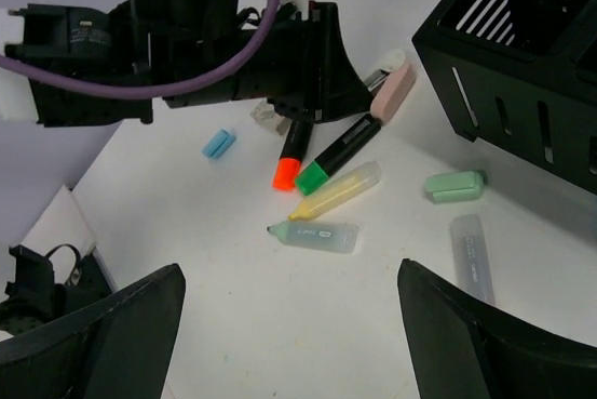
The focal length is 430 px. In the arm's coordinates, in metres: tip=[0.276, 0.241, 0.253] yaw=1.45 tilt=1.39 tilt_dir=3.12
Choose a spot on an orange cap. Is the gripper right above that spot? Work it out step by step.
Orange cap: pixel (289, 167)
Going straight down, the gripper lands at: (451, 362)
Error right in the image ~ -0.129 m
Error up in the image ~ 0.211 m
Image right, in the arm's axes = (cos(yaw), sin(yaw)) = (cos(1.45), sin(1.45)) = (0.121, 0.993)
Image up, in the arm's axes = (-sin(yaw), cos(yaw)) = (-0.993, 0.121)
Move = error right * image right + error up * image up = -0.129 * (0.121, 0.993) + 0.211 * (-0.993, 0.121) = (-0.225, -0.103) m
Target = tip + move = (0.276, 0.241) + (-0.225, -0.103) = (0.051, 0.138) m
Distance to move = sqrt((-0.225)**2 + (-0.103)**2) = 0.247 m
Lined up (within 0.02 m)? 0.247 >= 0.02, so no
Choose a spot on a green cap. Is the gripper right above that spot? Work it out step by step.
Green cap: pixel (314, 175)
Going straight down, the gripper lands at: (451, 362)
Error right in the image ~ -0.100 m
Error up in the image ~ 0.189 m
Image right, in the arm's axes = (cos(yaw), sin(yaw)) = (cos(1.45), sin(1.45)) = (0.121, 0.993)
Image up, in the arm's axes = (-sin(yaw), cos(yaw)) = (-0.993, 0.121)
Move = error right * image right + error up * image up = -0.100 * (0.121, 0.993) + 0.189 * (-0.993, 0.121) = (-0.200, -0.076) m
Target = tip + move = (0.276, 0.241) + (-0.200, -0.076) = (0.076, 0.165) m
Distance to move = sqrt((-0.200)**2 + (-0.076)**2) = 0.214 m
Lined up (within 0.02 m)? 0.214 >= 0.02, so no
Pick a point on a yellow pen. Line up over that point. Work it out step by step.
Yellow pen: pixel (364, 177)
Going straight down, the gripper lands at: (451, 362)
Error right in the image ~ -0.048 m
Error up in the image ~ 0.172 m
Image right, in the arm's axes = (cos(yaw), sin(yaw)) = (cos(1.45), sin(1.45)) = (0.121, 0.993)
Image up, in the arm's axes = (-sin(yaw), cos(yaw)) = (-0.993, 0.121)
Move = error right * image right + error up * image up = -0.048 * (0.121, 0.993) + 0.172 * (-0.993, 0.121) = (-0.177, -0.027) m
Target = tip + move = (0.276, 0.241) + (-0.177, -0.027) = (0.099, 0.214) m
Distance to move = sqrt((-0.177)**2 + (-0.027)**2) = 0.179 m
Lined up before moving (within 0.02 m)? 0.179 >= 0.02, so no
